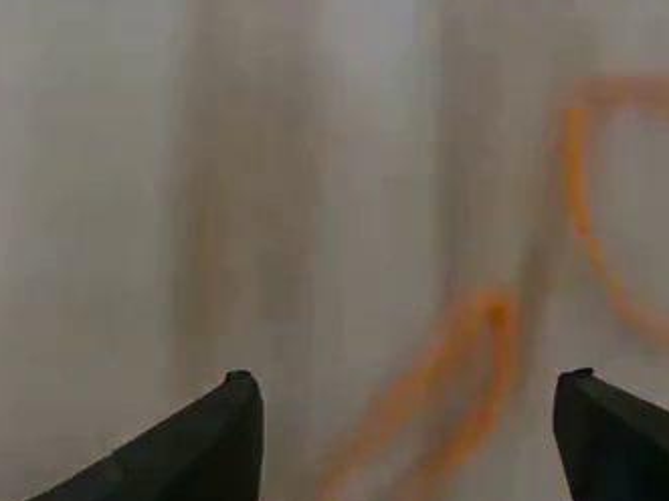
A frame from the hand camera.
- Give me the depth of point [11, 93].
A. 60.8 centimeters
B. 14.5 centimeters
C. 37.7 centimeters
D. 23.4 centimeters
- B.
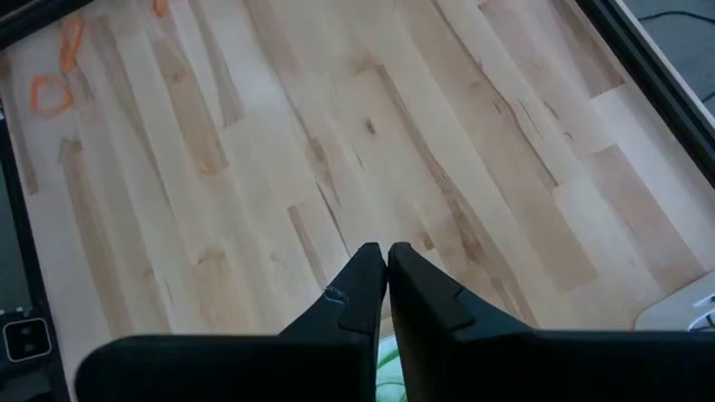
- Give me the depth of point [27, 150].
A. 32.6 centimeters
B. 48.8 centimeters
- B.
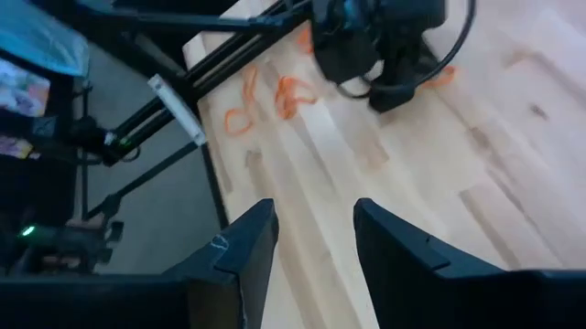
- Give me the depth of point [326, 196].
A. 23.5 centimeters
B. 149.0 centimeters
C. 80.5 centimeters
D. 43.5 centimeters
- D.
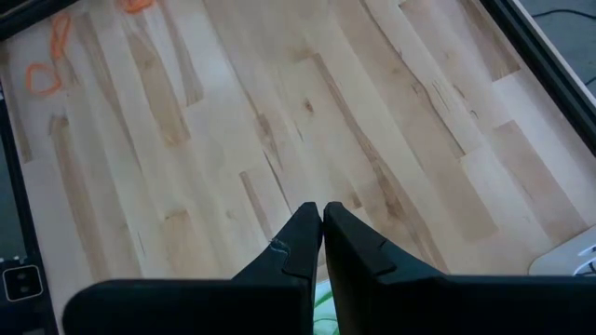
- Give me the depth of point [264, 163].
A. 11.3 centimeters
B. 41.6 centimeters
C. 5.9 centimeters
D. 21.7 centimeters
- B.
